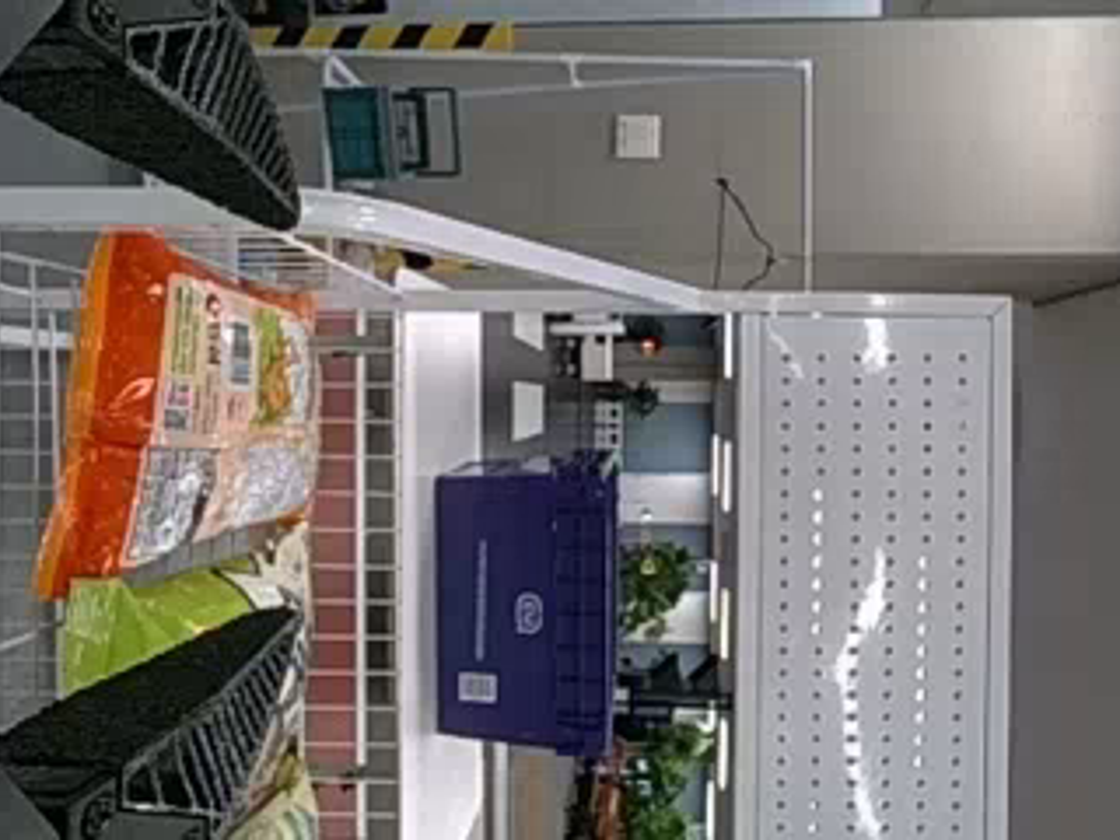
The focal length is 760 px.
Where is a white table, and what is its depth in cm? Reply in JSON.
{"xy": [442, 386], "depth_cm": 147.8}
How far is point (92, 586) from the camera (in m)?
0.323
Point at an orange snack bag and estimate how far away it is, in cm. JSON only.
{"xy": [110, 386], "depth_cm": 31.9}
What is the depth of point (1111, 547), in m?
2.401
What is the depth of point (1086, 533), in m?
2.529
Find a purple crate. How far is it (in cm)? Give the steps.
Location: (495, 593)
Edges: (526, 467), (526, 743)
Size in pixels = 743 - 467 = 276 px
Physical size ≈ 51.9 cm
Depth = focal length × physical size / size in pixels = 760 × 51.9 / 276 = 142.9 cm
